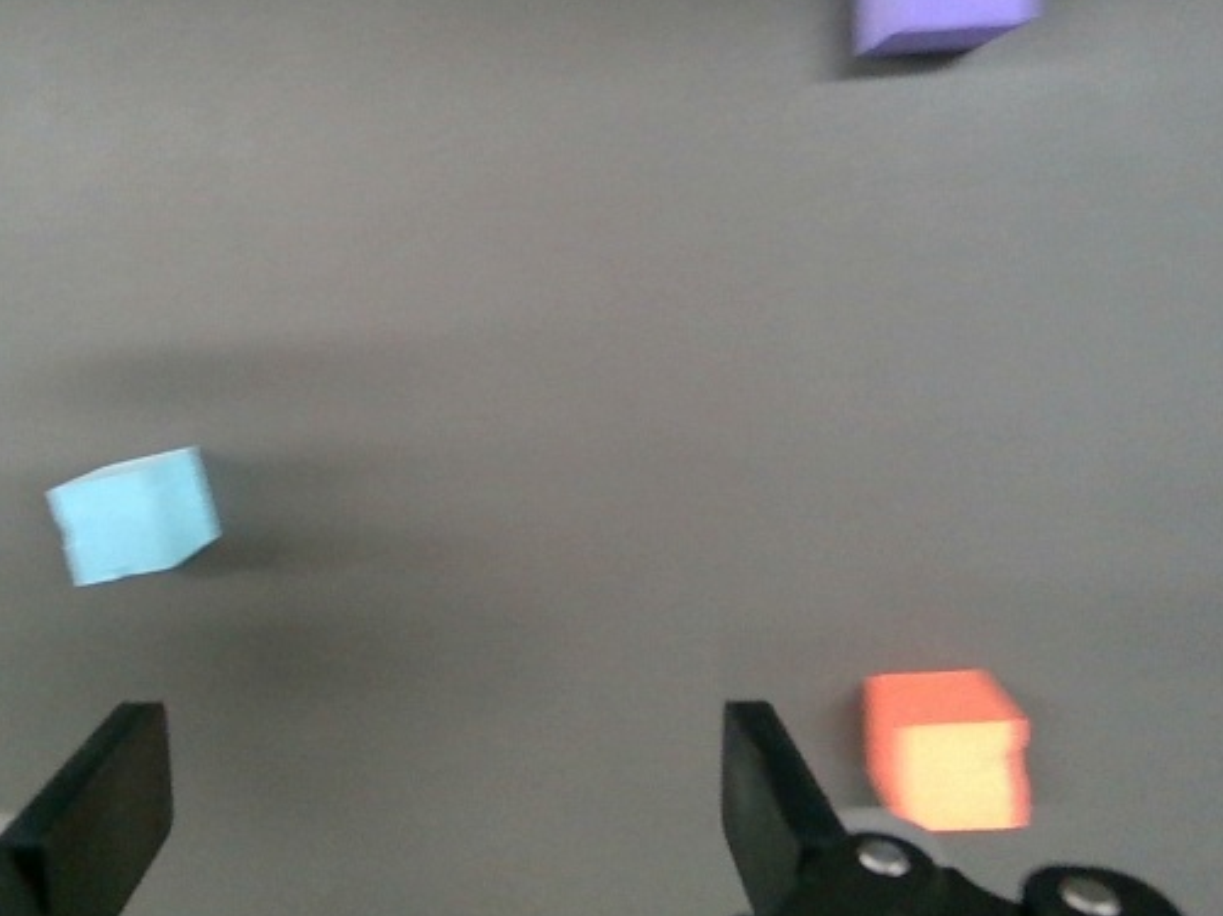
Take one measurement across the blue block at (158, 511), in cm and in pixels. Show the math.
Real size ≈ 8.8 cm
Endpoints: (64, 538), (210, 497)
Size in pixels = √((210 - 64)² + (538 - 497)²) = 152 px
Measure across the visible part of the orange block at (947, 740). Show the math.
Real size ≈ 8.4 cm
Endpoints: (947, 672), (947, 829)
Size in pixels = 829 - 672 = 157 px
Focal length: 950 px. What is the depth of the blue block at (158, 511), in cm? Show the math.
Distance from the camera = focal length × real size / size in pixels = 950 × 8.8 / 152 = 55.0 cm
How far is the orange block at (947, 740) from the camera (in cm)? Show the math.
Distance from the camera = focal length × real size / size in pixels = 950 × 8.4 / 157 = 50.8 cm
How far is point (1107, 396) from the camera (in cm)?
51.7
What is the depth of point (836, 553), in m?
0.55
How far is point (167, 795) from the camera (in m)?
0.17
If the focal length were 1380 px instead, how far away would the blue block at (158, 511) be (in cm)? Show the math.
Distance from the camera = focal length × real size / size in pixels = 1380 × 8.8 / 152 = 79.9 cm
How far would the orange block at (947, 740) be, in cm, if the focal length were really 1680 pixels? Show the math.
Distance from the camera = focal length × real size / size in pixels = 1680 × 8.4 / 157 = 89.9 cm
